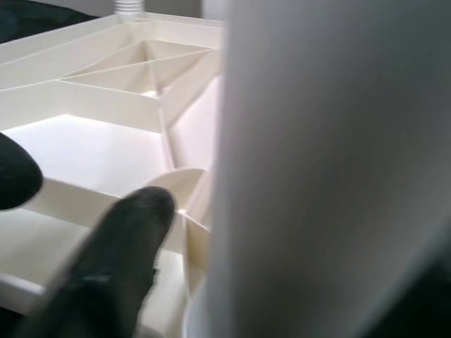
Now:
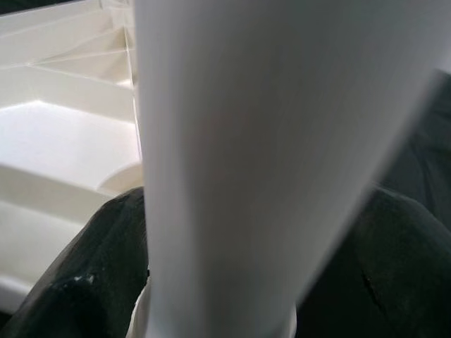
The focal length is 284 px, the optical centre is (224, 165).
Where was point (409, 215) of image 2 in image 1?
out of view
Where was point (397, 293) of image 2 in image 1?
out of view
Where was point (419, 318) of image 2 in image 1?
on the gripper
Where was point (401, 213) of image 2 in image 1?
out of view
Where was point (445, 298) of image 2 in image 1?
on the gripper
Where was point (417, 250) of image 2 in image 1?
out of view
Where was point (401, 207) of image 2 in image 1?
out of view
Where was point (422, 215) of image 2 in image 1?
out of view
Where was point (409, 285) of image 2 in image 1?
out of view
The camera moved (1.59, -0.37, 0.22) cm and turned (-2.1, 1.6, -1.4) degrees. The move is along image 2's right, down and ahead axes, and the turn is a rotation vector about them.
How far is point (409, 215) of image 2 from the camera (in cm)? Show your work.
In image 1: out of view, so can't triangulate
Estimated depth: about 7.0 cm
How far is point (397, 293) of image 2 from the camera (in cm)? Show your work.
In image 1: out of view, so can't triangulate
Estimated depth: about 6.9 cm
